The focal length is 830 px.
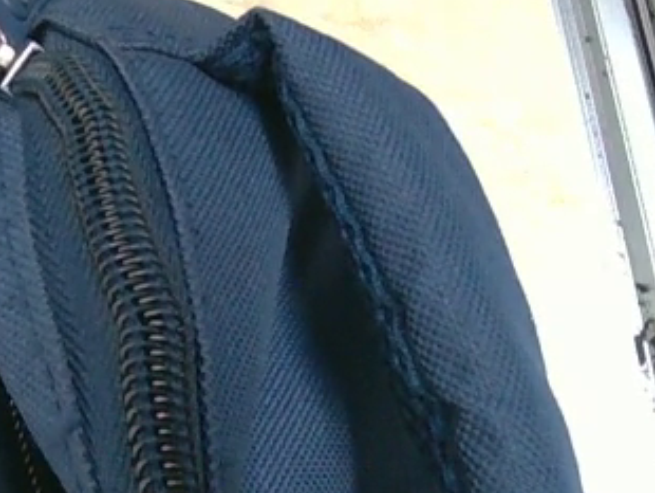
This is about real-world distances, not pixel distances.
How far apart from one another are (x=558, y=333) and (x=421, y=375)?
0.377ft

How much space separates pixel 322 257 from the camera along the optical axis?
12.7 cm

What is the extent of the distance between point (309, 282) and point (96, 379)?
4.6 cm

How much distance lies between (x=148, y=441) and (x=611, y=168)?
0.591 feet

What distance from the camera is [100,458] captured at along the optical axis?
84 millimetres

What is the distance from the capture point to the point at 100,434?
8.5 cm

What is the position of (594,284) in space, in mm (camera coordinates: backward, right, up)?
(-218, 65, -10)

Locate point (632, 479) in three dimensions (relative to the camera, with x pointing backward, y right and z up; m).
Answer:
(-0.199, 0.069, -0.053)

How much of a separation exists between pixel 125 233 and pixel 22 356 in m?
0.02

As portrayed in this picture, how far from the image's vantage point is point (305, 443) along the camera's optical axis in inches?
4.62

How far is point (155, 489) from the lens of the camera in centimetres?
7.6

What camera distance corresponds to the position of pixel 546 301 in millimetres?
217

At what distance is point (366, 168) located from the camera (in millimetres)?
117

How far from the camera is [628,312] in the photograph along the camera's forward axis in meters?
0.21

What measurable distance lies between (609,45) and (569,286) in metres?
0.07

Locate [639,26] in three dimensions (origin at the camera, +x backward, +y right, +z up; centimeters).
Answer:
(-24.7, 8.3, 5.9)

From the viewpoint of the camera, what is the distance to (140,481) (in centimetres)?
7.7

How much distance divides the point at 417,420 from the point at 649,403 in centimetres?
11.8
